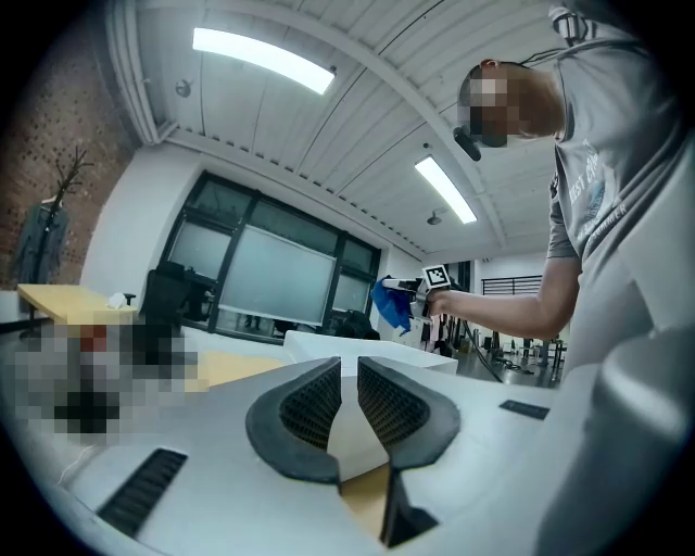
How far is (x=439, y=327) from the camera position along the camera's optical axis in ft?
12.284

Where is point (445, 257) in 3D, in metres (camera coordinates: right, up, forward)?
(2.316, 0.460, 3.600)

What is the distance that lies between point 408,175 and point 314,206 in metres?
1.536

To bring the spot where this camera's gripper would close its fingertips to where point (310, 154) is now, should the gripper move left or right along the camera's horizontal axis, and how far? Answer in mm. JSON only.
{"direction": "left", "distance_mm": 531}

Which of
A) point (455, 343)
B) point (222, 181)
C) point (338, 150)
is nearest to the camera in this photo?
point (338, 150)

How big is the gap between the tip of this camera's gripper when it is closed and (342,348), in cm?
32.9

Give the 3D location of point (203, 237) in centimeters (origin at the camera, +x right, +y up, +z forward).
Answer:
(-211.0, 57.7, 188.0)

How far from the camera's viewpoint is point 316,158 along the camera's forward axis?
1.898m

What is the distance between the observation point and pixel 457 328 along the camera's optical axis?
19.057 feet

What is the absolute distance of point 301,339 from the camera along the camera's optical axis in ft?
1.285

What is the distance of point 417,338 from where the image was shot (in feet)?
10.039

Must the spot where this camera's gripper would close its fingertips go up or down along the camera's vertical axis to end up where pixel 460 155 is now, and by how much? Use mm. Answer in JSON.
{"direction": "up", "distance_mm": 1251}

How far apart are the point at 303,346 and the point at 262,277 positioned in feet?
7.828

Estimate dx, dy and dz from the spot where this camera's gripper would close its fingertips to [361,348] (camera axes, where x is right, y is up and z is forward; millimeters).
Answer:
(26, -156, 349)

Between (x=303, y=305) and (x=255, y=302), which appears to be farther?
(x=303, y=305)

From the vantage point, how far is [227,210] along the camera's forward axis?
213.1cm

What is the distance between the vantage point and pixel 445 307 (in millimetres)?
391

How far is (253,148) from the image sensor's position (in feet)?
5.796

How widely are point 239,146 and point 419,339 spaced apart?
4.597 metres

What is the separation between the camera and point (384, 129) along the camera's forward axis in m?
1.356

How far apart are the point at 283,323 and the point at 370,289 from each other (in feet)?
6.107

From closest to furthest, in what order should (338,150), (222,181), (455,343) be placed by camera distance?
1. (338,150)
2. (222,181)
3. (455,343)

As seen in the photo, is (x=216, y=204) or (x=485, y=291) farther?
(x=485, y=291)

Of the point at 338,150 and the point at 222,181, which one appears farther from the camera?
the point at 222,181

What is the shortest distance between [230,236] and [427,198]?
3.008 metres

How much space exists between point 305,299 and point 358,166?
2.196 m

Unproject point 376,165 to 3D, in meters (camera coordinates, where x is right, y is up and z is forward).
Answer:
(0.347, 1.443, 1.867)
